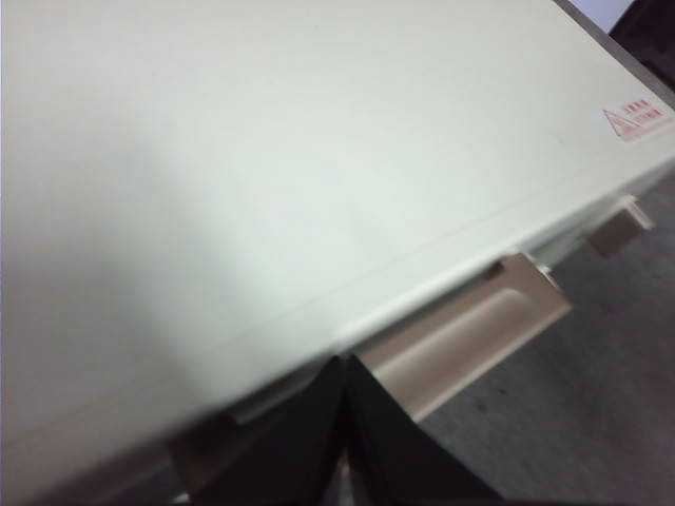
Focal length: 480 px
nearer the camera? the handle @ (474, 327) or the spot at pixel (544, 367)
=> That would be the handle @ (474, 327).
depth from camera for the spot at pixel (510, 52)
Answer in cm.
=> Close to 22.7 cm.
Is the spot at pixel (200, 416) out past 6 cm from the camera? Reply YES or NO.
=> YES
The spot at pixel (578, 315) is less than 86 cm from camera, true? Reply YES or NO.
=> YES
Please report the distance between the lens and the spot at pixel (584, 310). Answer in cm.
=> I'd say 44.3 cm.
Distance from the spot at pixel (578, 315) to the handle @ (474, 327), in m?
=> Best guess: 0.334 m.
